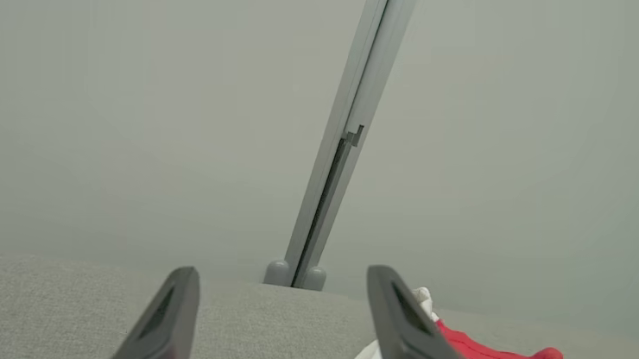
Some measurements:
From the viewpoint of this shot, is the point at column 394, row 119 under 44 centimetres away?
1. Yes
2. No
2

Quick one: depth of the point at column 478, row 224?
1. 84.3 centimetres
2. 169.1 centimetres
1

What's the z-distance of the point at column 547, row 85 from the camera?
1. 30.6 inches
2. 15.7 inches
1

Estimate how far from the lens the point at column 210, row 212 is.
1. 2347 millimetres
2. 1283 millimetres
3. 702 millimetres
3

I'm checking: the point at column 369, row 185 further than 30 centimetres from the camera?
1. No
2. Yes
2

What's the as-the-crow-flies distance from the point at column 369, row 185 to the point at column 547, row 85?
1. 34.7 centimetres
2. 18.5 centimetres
1

